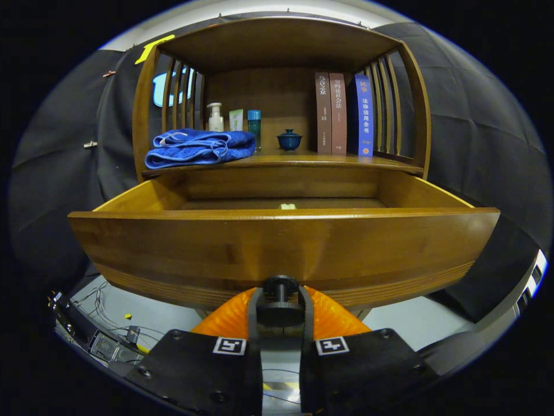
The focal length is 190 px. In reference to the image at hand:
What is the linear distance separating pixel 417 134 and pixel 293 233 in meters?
0.339

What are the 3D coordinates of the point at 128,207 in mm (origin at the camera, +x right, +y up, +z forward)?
(-243, 5, 238)

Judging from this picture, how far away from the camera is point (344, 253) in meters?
0.126

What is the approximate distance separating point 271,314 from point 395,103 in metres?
0.488

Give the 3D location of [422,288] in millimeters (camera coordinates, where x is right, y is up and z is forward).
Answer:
(149, -92, 133)

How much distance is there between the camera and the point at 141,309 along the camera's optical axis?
0.689 m

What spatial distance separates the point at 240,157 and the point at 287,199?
0.515 ft

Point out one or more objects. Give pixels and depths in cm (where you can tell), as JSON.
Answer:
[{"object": "drawer", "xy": [279, 251], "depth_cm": 12.6}, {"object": "folded blue towel", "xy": [198, 147], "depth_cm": 27.7}, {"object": "wooden cabinet", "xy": [281, 52]}, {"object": "lidded blue cup", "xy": [289, 140], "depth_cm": 47.5}, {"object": "pump bottle", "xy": [214, 118], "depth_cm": 46.5}, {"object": "dark round knob", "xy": [280, 288], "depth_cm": 12.5}]

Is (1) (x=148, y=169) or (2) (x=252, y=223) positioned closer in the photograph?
(2) (x=252, y=223)

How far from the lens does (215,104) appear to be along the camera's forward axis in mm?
442

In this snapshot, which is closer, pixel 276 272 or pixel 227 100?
pixel 276 272

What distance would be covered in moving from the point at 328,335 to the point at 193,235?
110 millimetres

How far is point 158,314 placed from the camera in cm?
68.7

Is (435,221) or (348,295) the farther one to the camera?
(348,295)

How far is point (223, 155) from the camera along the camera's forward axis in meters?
0.269

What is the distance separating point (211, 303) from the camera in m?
0.142

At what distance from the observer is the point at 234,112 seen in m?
0.472

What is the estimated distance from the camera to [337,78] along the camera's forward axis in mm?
351
